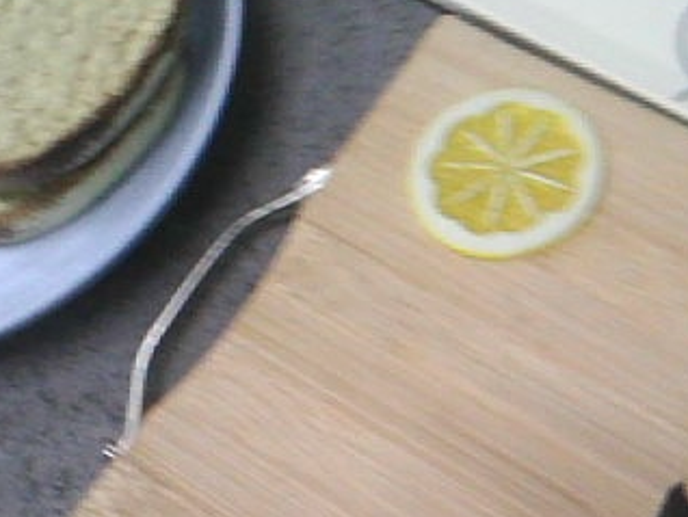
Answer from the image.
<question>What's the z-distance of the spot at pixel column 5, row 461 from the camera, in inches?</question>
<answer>13.1 in</answer>
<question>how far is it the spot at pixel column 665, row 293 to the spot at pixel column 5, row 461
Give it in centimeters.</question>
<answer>20.6 cm</answer>
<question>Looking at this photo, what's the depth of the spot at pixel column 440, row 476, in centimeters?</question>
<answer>29.4 cm</answer>
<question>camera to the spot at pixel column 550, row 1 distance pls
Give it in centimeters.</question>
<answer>36.3 cm</answer>
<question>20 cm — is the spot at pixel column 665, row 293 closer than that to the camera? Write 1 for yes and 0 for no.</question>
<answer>0</answer>
